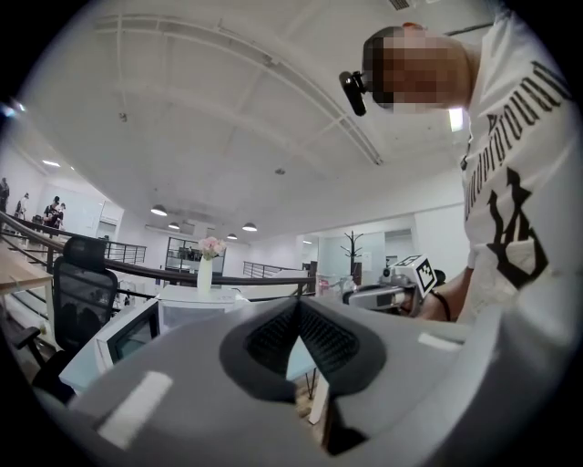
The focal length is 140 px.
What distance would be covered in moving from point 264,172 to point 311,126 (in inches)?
71.65

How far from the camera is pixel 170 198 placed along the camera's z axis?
4.33m

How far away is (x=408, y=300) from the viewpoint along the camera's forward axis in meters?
0.21

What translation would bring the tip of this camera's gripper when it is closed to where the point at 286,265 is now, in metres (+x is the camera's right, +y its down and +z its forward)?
(-0.281, 1.199, 4.795)

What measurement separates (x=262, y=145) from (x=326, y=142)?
4.470 ft

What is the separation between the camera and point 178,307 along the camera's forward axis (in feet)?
1.43

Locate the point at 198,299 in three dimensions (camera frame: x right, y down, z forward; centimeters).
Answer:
(-44.2, 31.5, 52.1)

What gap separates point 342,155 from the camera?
2.83 metres

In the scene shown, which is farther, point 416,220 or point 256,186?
point 256,186

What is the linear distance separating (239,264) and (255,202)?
338.6 centimetres

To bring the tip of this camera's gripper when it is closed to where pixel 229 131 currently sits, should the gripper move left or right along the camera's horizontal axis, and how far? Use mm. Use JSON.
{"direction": "left", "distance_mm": 1328}

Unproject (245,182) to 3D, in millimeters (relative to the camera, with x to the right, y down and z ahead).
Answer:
(-1494, -1501, 3974)

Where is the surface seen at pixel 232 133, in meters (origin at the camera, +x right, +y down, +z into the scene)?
(-1.259, -2.016, 2.338)

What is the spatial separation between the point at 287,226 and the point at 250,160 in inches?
93.95

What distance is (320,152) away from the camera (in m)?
2.83

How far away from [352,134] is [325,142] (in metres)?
0.62

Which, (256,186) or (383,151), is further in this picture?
(256,186)

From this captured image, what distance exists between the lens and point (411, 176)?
2.16m

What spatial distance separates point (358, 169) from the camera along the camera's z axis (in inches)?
121.47

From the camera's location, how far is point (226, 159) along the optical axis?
303.4 centimetres

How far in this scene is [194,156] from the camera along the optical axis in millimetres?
2821

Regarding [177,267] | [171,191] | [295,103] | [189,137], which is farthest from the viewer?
[177,267]

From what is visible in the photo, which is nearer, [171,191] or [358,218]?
[358,218]

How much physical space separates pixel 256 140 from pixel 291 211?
2541mm

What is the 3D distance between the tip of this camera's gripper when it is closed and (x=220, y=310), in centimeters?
63.8

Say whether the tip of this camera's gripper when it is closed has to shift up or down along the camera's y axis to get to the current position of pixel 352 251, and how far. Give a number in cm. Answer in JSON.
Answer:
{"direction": "down", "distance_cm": 24.8}

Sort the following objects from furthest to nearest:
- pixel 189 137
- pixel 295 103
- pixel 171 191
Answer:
pixel 171 191
pixel 189 137
pixel 295 103
